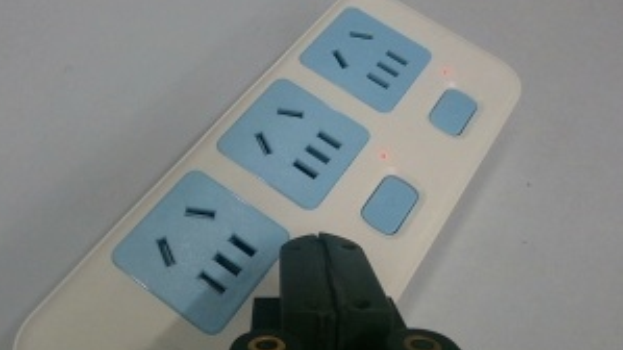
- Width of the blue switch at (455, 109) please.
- Approximately 1.1 centimeters.
